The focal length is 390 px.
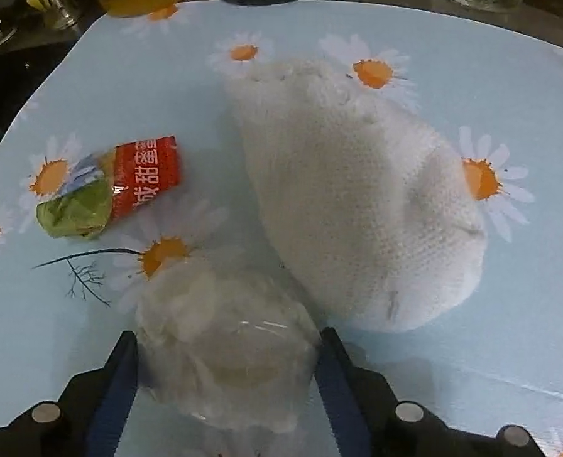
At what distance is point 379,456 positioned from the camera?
2.68 inches

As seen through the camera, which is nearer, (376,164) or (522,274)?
(376,164)

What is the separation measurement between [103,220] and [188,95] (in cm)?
8.8

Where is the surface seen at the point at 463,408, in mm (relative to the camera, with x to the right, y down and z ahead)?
(62, 58, 107)

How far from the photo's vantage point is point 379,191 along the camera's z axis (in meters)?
0.085

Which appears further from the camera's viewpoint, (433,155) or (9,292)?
(9,292)

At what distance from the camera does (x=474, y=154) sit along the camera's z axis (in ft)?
0.487

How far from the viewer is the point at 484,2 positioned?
0.604 ft

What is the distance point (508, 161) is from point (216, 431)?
157mm

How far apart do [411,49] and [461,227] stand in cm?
13.8

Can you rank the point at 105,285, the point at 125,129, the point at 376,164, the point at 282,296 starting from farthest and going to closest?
the point at 125,129 > the point at 105,285 > the point at 282,296 > the point at 376,164

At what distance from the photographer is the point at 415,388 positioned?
0.375 feet

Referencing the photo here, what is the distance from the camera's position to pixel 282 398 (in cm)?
10.2

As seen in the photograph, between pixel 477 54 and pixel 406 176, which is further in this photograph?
pixel 477 54

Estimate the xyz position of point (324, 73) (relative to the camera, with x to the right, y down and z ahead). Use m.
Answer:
(0.012, -0.040, 0.095)

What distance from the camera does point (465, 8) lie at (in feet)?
0.632

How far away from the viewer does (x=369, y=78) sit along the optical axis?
0.583ft

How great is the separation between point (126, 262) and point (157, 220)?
23mm

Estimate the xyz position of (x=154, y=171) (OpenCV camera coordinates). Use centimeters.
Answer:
(-5.4, -2.5, 15.9)

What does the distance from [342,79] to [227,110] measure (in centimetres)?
10.3

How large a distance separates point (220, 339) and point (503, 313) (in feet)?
0.321

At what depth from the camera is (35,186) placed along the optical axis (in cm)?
19.4

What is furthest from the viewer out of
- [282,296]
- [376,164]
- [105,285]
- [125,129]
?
[125,129]
